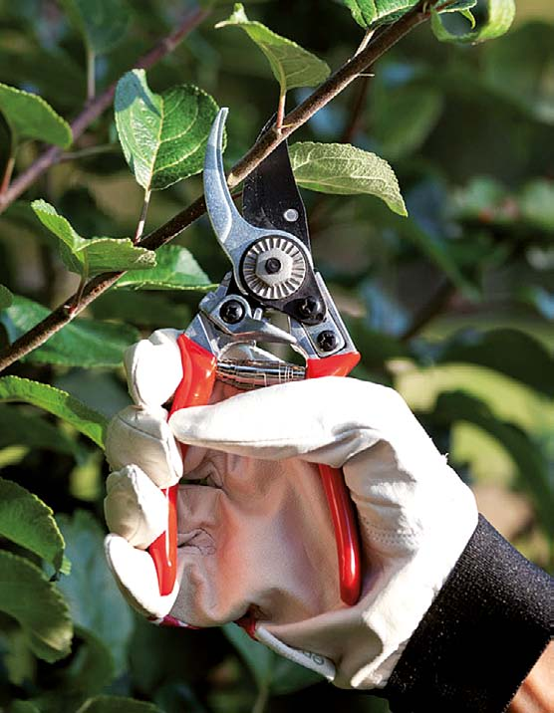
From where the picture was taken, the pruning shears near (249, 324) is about 59.5 cm away.
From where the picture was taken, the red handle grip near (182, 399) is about 58.8 cm away.
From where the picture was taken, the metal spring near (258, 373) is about 60.1 cm away.
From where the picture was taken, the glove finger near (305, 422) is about 58.2 cm away.
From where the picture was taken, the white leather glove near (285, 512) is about 64.2 cm away.
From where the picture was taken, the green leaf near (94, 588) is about 78.6 cm away.
